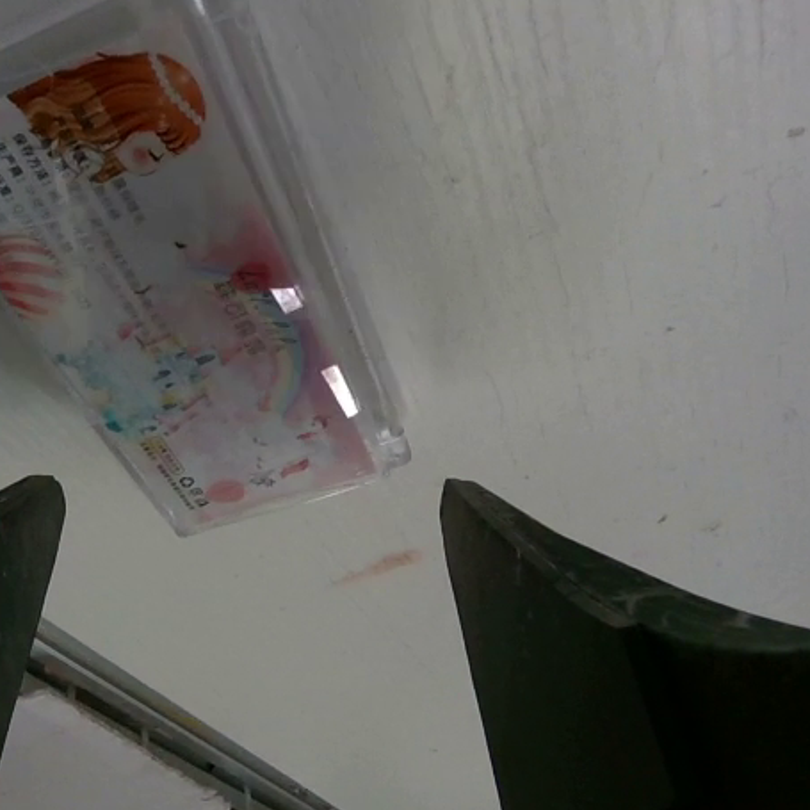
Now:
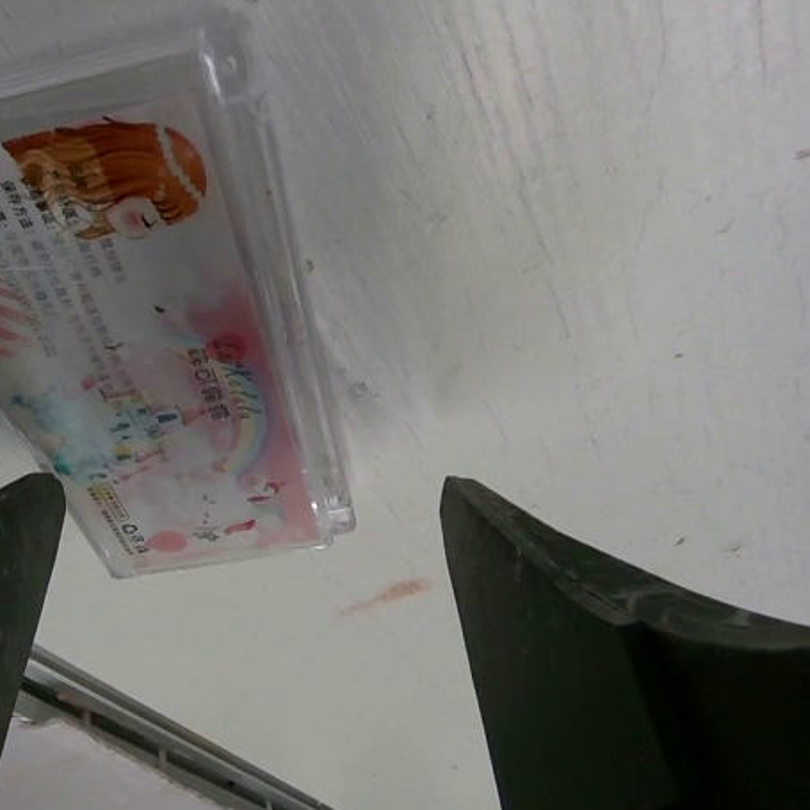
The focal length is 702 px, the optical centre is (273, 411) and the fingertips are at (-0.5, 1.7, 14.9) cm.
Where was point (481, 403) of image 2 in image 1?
[482, 369]
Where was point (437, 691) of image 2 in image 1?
[422, 670]
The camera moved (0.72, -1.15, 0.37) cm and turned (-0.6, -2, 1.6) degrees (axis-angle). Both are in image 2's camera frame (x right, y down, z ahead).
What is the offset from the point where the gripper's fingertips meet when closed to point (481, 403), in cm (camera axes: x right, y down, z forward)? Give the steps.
Same point in image 1: (482, 369)
Lens distortion: small
Without the rotation = (482, 369) rotated by (0.6, 2, -1.6) degrees = (508, 355)
Parallax in y = 355 − 403 = -48 px
Pixels from centre = 355 − 411 = -56 px
Depth = (focal length × move down − pixels from centre × move ahead) ÷ parallax = (702 × (-1.15) − (-56) × 0.37) ÷ (-48) = (-807.3 − (-20.72)) ÷ (-48) = -786.58 ÷ (-48) = 16.4 cm
Right of the camera = (x − centre x) × depth ÷ focal length = (481 − 273) × 16.4 ÷ 702 = 4.9 cm
Down from the camera = (y − centre y) × depth ÷ focal length = (403 − 411) × 16.4 ÷ 702 = -0.2 cm
Offset = (right, down, depth) − fingertips = (4.9, -0.2, 16.4) − (-0.5, 1.7, 14.9) = (5.4, -1.9, 1.5) cm
Between the fingers? no
